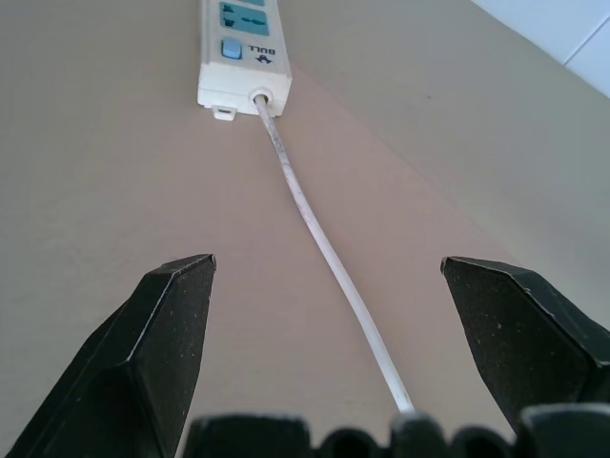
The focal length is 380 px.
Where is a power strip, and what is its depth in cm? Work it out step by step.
Pixel: (244, 57)
Opposite edges: (201, 60), (287, 60)
Size in pixels = 287 - 201 = 86 px
Physical size ≈ 6.1 cm
Distance = focal length * physical size / size in pixels = 380 * 6.1 / 86 = 27.0 cm
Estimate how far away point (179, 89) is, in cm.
26.9
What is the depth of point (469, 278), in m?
0.09
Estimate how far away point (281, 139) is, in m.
0.27
